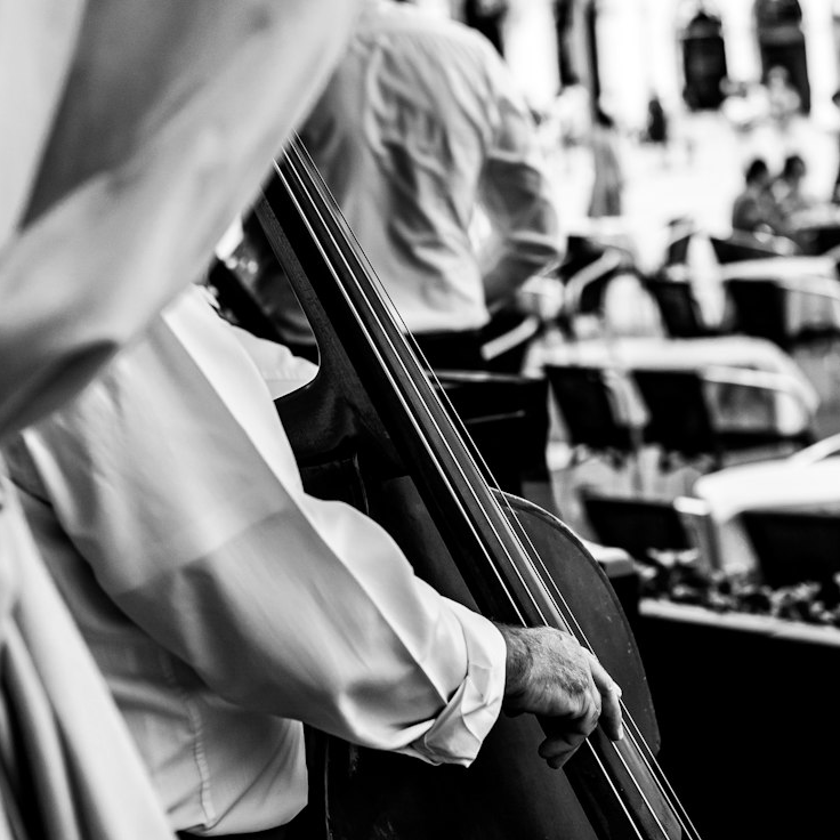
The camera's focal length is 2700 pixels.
Along its longest axis, how long is the shirt cuff seen at x=467, y=696? Use a full sentence.
At its longest, the shirt cuff seen at x=467, y=696 measures roughly 0.12 m.
Give me the width of the rolled-up shirt sleeve seen at x=256, y=554, please. Use a full sentence.
The rolled-up shirt sleeve seen at x=256, y=554 has a width of 0.15 m.
I need the actual distance from the shirt cuff seen at x=467, y=696 to the rolled-up shirt sleeve seen at x=256, y=554, not the on-screen one. Use a full sentence.
The estimated distance from the rolled-up shirt sleeve seen at x=256, y=554 to the shirt cuff seen at x=467, y=696 is 0.23 m.
